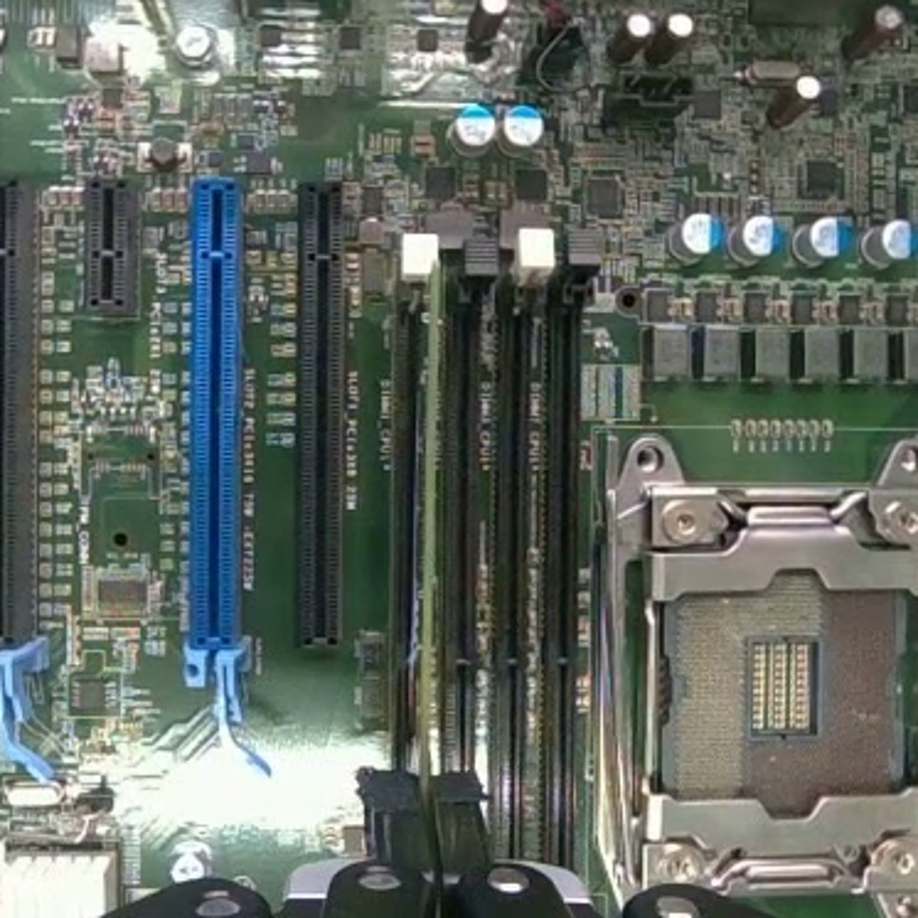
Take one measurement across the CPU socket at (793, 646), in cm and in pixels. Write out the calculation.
Real span ≈ 8.3 cm
Edges: (789, 892), (797, 486)
Apparent span = √((797 − 789)² + (892 − 486)²) = 406 px
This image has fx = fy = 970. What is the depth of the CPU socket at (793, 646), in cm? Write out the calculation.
Depth = focal length × real span ÷ apparent span = 970 × 8.3 ÷ 406 = 19.8 cm
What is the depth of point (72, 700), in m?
0.194
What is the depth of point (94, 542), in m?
0.194
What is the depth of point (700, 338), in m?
0.197
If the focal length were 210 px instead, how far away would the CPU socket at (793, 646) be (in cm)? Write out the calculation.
Depth = focal length × real span ÷ apparent span = 210 × 8.3 ÷ 406 = 4.3 cm
